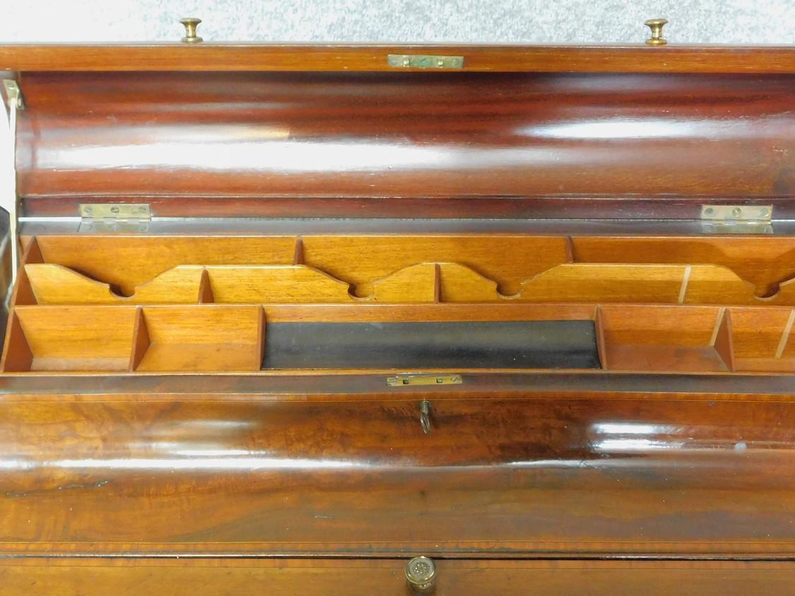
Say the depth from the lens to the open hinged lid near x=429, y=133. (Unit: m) 0.623m.
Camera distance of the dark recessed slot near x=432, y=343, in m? 0.599m.
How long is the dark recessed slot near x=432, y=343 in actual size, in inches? 7.8in.
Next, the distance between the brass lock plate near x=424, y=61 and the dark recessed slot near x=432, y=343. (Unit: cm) 16.6cm.
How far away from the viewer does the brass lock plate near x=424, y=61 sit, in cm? 55.2cm.
